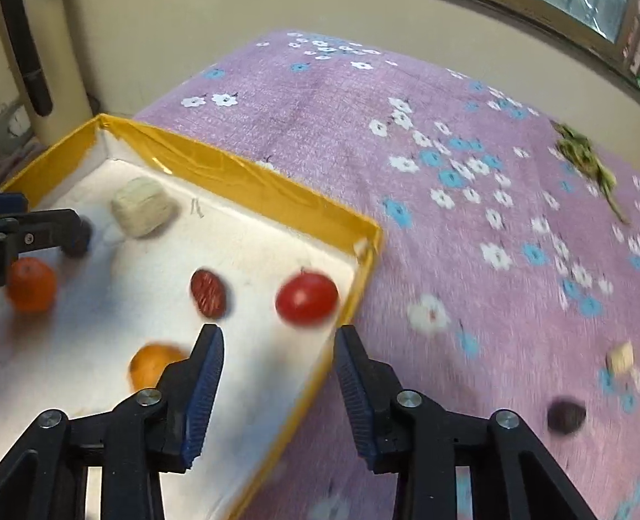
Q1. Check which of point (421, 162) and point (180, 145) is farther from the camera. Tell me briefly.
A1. My answer is point (421, 162).

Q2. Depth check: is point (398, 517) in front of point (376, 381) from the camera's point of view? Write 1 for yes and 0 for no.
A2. 1

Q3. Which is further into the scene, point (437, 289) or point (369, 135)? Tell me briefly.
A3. Point (369, 135) is further away.

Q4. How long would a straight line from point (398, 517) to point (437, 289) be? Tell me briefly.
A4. They're about 6.7 inches apart.

